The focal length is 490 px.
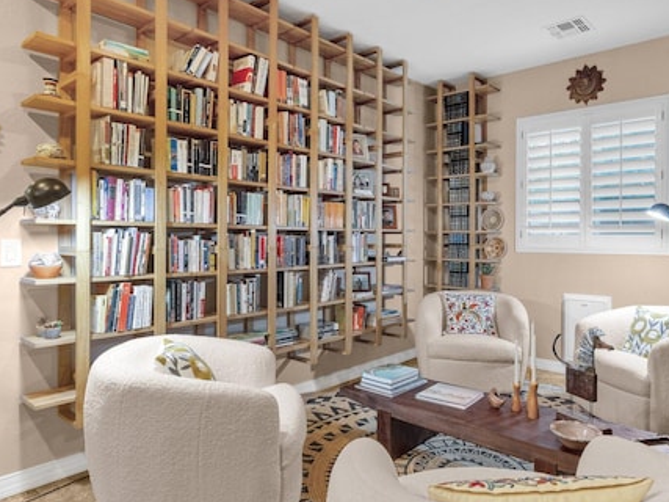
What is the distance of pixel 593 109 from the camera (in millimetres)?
4052

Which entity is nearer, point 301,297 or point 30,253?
point 30,253

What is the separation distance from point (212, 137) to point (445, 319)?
2.21m

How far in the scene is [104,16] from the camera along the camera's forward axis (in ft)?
9.42

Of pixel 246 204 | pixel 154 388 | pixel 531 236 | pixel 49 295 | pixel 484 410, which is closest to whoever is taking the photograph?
pixel 154 388

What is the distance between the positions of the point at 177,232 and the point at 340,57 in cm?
205

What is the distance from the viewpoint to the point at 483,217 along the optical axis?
485 cm

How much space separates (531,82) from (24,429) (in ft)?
15.3

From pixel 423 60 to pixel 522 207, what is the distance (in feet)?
5.57

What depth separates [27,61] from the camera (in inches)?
104

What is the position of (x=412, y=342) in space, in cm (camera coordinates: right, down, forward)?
(83, 95, 501)

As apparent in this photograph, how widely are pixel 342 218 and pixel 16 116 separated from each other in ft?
7.26

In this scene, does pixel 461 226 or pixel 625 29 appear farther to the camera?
pixel 461 226

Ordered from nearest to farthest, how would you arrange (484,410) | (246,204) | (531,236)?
(484,410), (246,204), (531,236)

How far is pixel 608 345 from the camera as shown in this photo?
10.2 ft

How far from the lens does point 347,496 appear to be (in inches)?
37.8

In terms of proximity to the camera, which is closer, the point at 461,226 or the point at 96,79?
the point at 96,79

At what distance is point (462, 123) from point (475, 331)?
2.21 metres

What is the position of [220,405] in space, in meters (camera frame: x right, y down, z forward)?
(-0.40, 0.55, 1.81)

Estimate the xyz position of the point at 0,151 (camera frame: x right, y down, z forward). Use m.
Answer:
(-1.62, -0.49, 2.56)

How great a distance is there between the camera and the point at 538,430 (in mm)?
2040

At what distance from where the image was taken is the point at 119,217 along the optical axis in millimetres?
2740

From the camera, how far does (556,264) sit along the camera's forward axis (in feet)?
14.3
